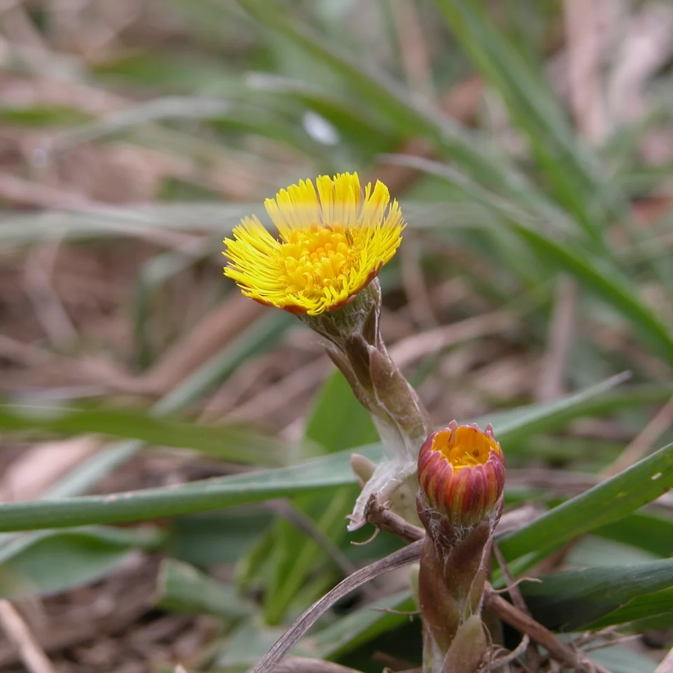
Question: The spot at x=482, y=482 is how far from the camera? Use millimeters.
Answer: 124 mm.

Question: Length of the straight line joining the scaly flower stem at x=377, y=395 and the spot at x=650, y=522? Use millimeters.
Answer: 61 mm.

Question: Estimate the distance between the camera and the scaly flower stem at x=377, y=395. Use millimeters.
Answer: 137 mm.

